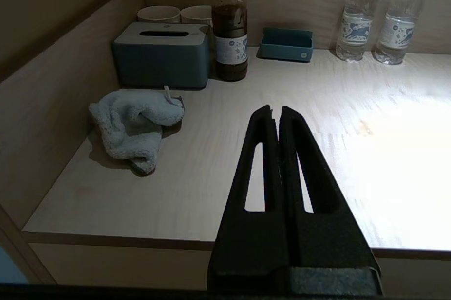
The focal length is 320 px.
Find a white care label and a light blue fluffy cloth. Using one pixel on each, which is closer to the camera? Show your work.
White care label: at (396, 33), depth ≈ 65.9 cm
Light blue fluffy cloth: at (132, 112), depth ≈ 44.0 cm
Depths: 44.0 < 65.9
Answer: light blue fluffy cloth
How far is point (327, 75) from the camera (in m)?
0.65
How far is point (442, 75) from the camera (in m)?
0.67
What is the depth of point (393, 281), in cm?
38.4
